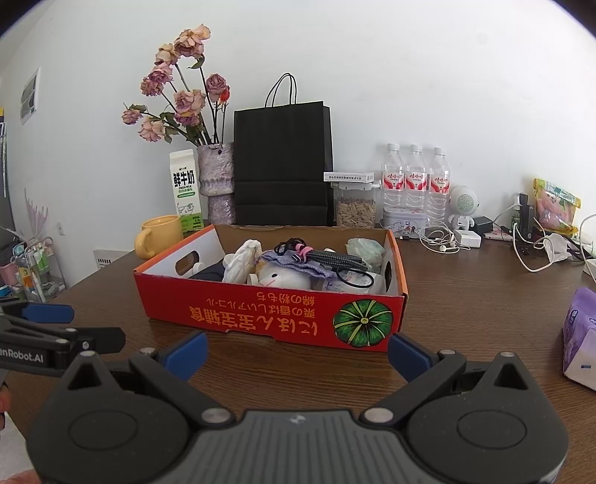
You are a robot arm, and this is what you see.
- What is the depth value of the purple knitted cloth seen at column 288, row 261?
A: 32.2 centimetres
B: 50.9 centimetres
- A
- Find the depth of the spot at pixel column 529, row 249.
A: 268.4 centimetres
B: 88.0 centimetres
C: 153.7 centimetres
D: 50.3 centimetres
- D
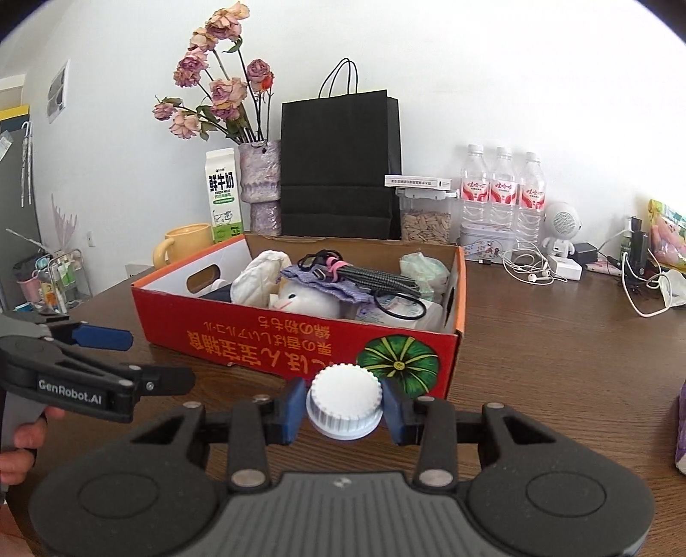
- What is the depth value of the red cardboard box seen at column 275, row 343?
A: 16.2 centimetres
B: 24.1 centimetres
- B
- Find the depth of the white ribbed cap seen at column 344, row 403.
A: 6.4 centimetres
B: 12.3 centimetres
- B
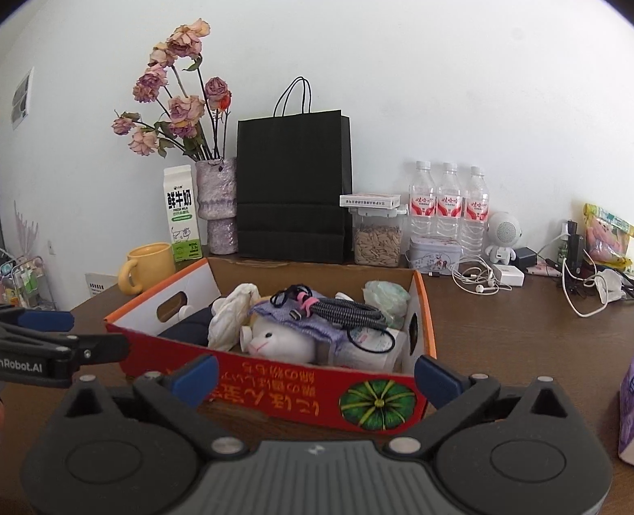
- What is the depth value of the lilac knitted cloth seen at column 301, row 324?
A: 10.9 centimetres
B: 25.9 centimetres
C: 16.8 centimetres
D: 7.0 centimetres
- B
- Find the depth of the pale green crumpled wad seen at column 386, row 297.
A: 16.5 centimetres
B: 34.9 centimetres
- B
